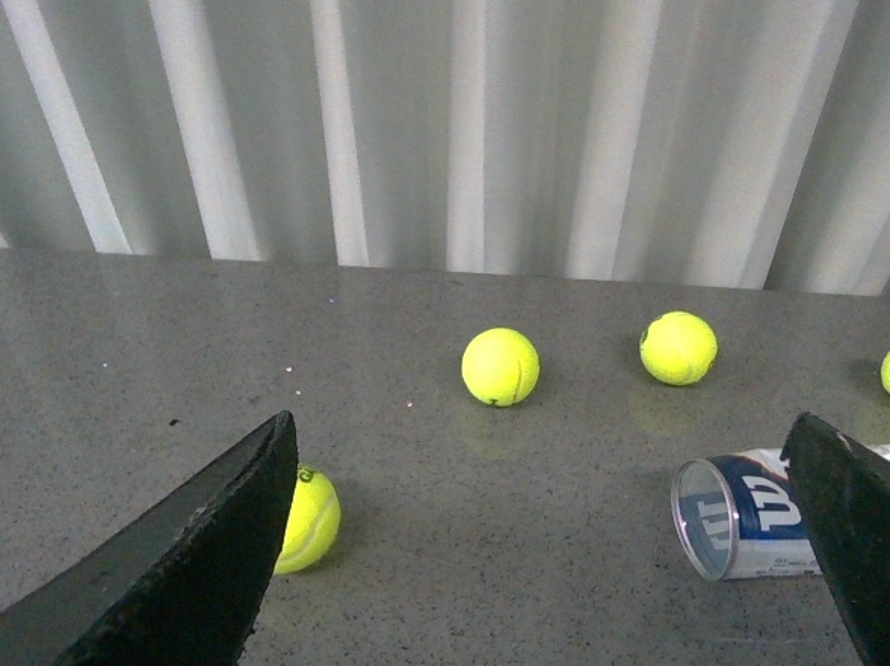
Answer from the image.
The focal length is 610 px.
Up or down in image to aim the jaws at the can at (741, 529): down
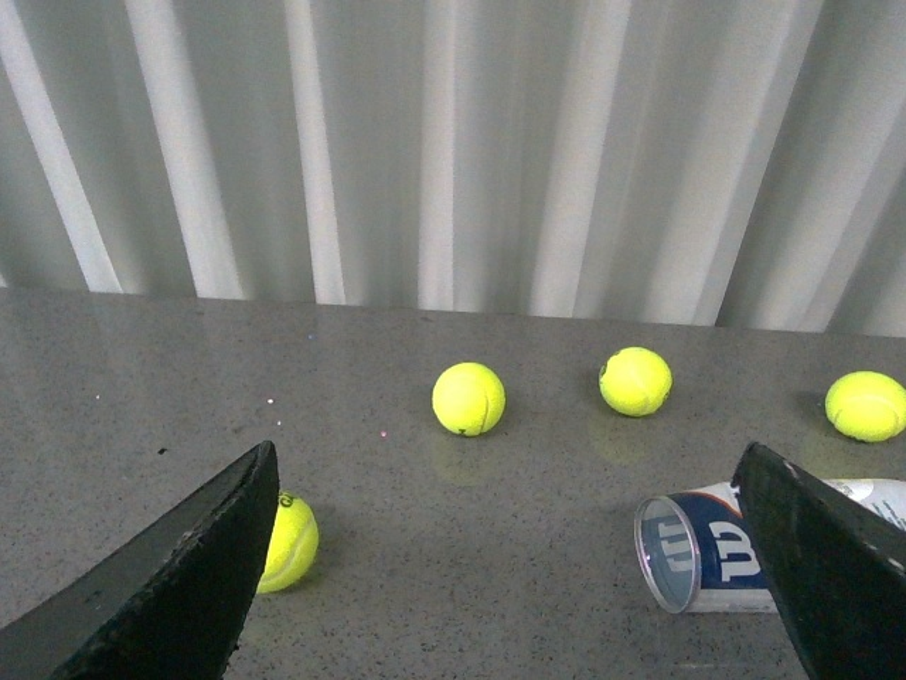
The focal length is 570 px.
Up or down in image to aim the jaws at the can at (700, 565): down
